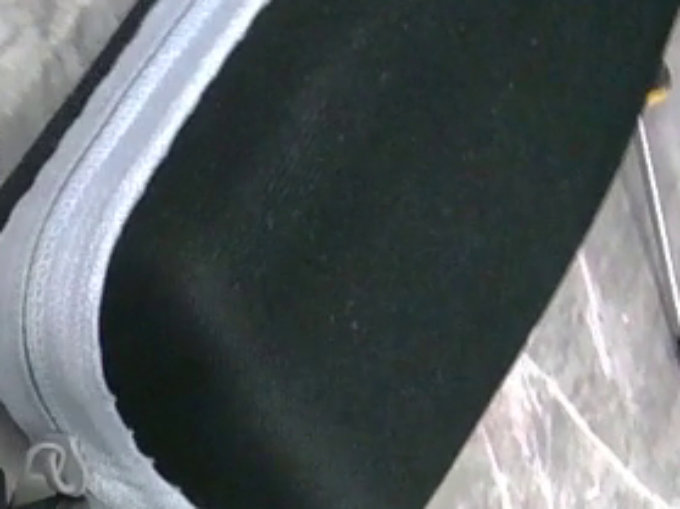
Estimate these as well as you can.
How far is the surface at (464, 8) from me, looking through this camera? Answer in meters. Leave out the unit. 0.146
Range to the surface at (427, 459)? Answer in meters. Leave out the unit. 0.139
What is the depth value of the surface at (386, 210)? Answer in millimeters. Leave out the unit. 133
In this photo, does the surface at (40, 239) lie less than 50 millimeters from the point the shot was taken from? No.
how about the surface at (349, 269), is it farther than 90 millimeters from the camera Yes.
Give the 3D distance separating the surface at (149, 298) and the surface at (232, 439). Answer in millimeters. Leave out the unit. 20
